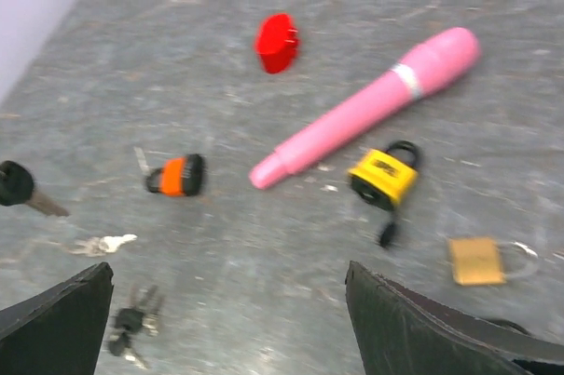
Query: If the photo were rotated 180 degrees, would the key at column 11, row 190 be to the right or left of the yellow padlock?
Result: Right
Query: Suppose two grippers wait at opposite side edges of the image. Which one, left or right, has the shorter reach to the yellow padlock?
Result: Right
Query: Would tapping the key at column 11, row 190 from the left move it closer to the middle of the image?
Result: Yes
